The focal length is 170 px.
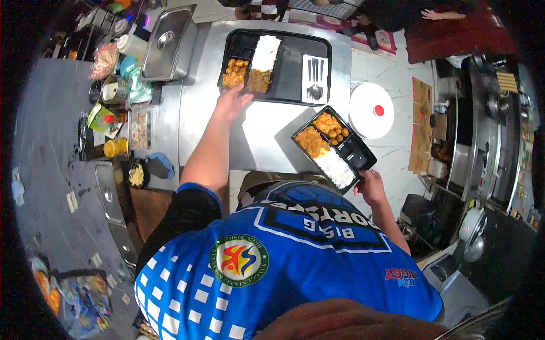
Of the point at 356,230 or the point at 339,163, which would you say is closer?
the point at 356,230

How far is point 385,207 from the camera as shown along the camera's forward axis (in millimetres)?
459

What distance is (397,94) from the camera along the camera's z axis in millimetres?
1333

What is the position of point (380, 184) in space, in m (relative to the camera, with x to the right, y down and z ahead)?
(0.331, 0.050, 0.500)

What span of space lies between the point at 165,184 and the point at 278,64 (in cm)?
69.1

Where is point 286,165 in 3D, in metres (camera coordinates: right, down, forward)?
(0.032, -0.017, 0.741)

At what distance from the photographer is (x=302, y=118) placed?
0.655 metres

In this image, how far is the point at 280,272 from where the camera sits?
175mm

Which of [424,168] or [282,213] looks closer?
[282,213]

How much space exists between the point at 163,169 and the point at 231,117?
0.406 meters

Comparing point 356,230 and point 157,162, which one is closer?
point 356,230

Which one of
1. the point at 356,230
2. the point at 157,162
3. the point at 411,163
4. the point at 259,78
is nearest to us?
the point at 356,230

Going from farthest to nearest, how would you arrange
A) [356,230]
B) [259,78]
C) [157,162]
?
[157,162], [259,78], [356,230]

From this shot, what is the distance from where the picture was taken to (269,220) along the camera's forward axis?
0.825 ft

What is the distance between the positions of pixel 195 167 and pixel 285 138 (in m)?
0.381

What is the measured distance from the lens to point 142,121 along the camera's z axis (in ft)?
1.826

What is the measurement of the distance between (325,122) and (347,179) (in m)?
0.211

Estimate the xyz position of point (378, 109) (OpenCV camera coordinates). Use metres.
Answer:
(0.430, -0.261, 0.636)

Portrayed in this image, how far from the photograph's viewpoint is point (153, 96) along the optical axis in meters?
0.554

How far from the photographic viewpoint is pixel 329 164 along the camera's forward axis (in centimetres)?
56.6

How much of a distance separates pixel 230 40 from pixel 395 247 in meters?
0.787

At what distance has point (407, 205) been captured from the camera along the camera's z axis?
1.687 m

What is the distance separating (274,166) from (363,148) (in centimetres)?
36.5
